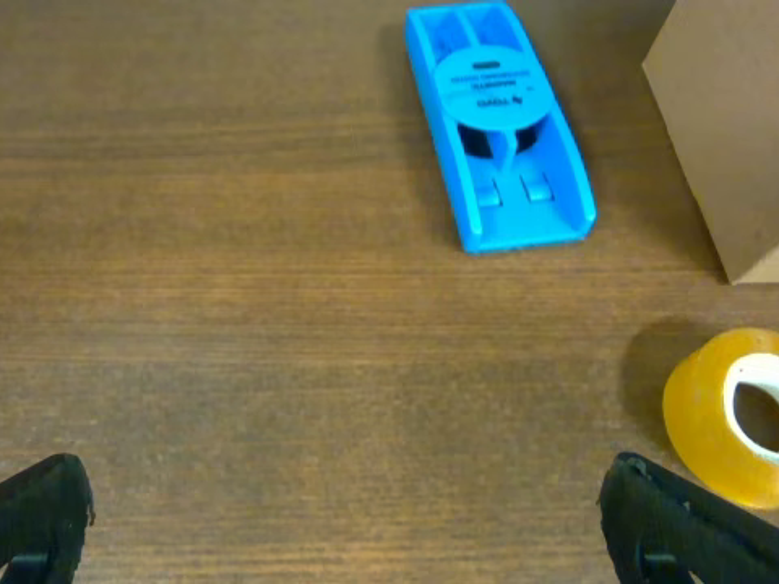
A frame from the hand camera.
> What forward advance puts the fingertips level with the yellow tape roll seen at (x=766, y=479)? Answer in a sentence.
The remaining forward travel before the fingers are even with the yellow tape roll seen at (x=766, y=479) is 1.9 inches.
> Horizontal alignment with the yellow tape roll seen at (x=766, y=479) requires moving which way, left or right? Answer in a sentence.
Measured against the claw, the yellow tape roll seen at (x=766, y=479) lies right.
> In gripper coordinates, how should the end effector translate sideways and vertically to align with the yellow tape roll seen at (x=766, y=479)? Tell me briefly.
Move the gripper 5.0 inches right and 1.9 inches down.
